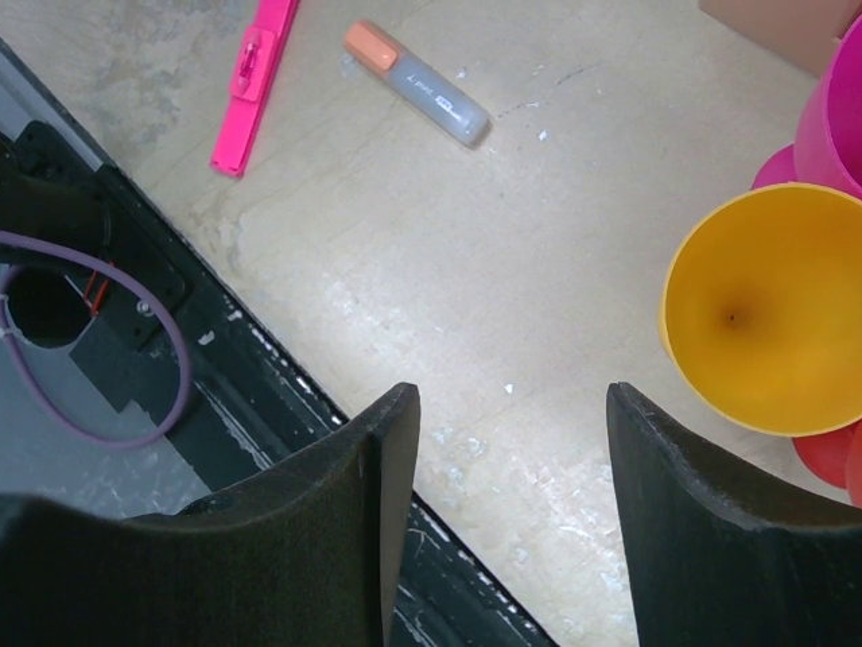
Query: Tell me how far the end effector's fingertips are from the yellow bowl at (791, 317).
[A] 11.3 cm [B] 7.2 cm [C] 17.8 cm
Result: C
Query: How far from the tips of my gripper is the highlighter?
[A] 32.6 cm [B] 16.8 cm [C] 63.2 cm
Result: A
